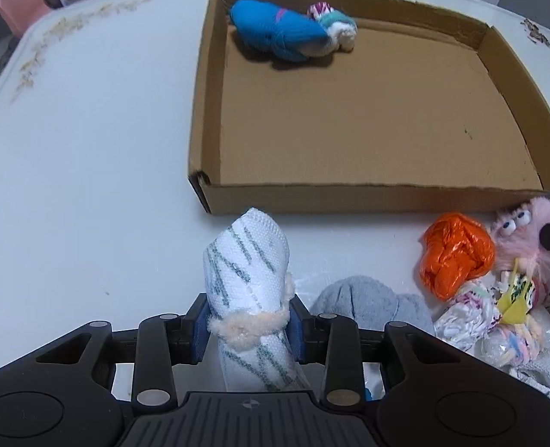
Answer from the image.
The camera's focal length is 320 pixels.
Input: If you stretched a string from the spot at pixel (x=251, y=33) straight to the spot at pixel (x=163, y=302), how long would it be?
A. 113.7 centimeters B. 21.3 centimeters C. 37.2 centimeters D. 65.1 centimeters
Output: B
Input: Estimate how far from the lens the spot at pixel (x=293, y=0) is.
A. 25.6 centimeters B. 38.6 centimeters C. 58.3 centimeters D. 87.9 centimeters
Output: A
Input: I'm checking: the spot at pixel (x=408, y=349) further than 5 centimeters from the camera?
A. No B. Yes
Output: B
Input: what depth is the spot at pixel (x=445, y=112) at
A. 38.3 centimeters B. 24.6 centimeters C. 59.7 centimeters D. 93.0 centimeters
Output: B
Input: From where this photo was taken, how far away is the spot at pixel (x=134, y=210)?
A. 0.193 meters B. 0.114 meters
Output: A
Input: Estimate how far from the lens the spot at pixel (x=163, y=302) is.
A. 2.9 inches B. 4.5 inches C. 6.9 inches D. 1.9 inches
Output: C
